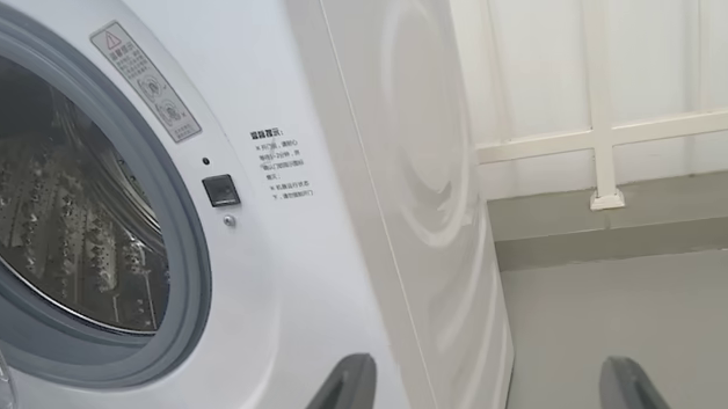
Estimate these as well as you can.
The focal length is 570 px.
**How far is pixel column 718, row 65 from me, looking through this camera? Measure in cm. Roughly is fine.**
112

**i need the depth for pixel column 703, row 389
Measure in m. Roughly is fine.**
0.71

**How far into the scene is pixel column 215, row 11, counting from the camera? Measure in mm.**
376

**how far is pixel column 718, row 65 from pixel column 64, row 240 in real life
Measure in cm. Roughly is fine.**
117

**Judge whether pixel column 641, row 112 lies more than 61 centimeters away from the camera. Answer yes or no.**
Yes

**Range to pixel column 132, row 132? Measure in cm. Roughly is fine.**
45

